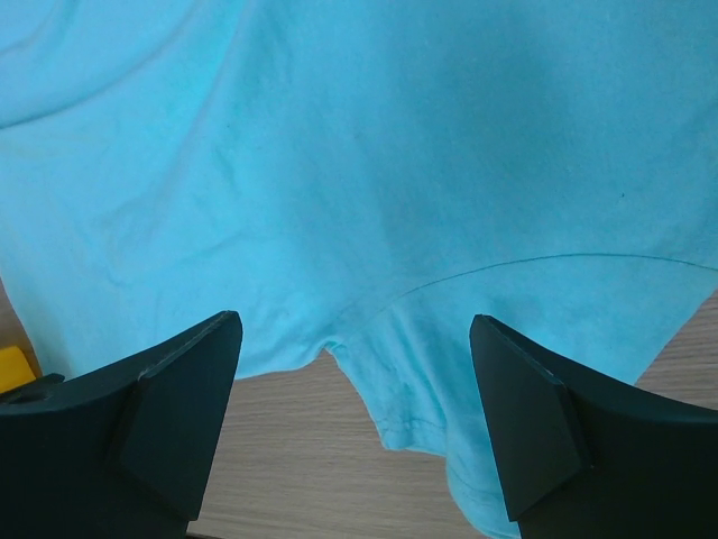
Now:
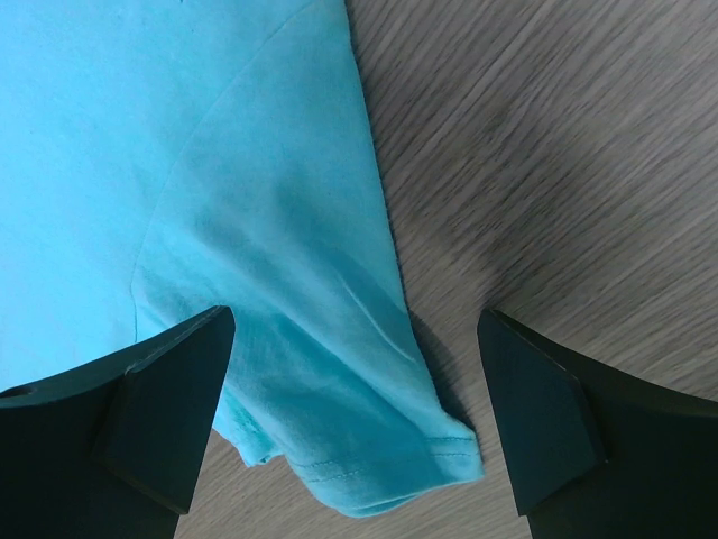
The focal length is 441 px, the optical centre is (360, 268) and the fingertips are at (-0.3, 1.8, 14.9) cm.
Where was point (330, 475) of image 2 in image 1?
[483, 502]
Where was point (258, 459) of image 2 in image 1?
[398, 448]
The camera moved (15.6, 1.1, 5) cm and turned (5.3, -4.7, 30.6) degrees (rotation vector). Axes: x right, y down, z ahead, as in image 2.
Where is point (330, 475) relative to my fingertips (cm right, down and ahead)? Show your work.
Match in image 1: (483, 502)
Lens distortion: small
Corrected for the turn = (483, 502) rotated by (-5.3, 4.7, -30.6) degrees = (652, 450)
Parallax in x = 652 − 330 = 322 px
Pixels from centre = 652 − 360 = 292 px
Depth = (focal length × move right − pixels from centre × move ahead) / parallax = (441 × 15.6 − 292 × 5) / 322 = (6879.6 − 1460) / 322 = 5419.6 / 322 = 16.8 cm
Right of the camera = (x − centre x) × depth / focal length = (330 − 360) × 16.8 / 441 = -1.1 cm
Down from the camera = (y − centre y) × depth / focal length = (475 − 268) × 16.8 / 441 = 7.9 cm
From the fingertips = (right, down, depth) − fingertips = (-1.1, 7.9, 16.8) − (-0.3, 1.8, 14.9) = (-0.8, 6.1, 1.9) cm
Would the fingertips close on that exact spot? no
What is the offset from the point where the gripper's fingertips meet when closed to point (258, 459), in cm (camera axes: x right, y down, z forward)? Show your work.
Match in image 1: (398, 448)
Lens distortion: small
Corrected for the turn = (398, 448) rotated by (-5.3, 4.7, -30.6) degrees = (538, 442)
Parallax in x = 538 − 258 = 280 px
Pixels from centre = 538 − 360 = 178 px
Depth = (focal length × move right − pixels from centre × move ahead) / parallax = (441 × 15.6 − 178 × 5) / 280 = (6879.6 − 890) / 280 = 5989.6 / 280 = 21.4 cm
Right of the camera = (x − centre x) × depth / focal length = (258 − 360) × 21.4 / 441 = -4.9 cm
Down from the camera = (y − centre y) × depth / focal length = (459 − 268) × 21.4 / 441 = 9.3 cm
From the fingertips = (right, down, depth) − fingertips = (-4.9, 9.3, 21.4) − (-0.3, 1.8, 14.9) = (-4.6, 7.5, 6.5) cm
Would the fingertips close on that exact spot? no
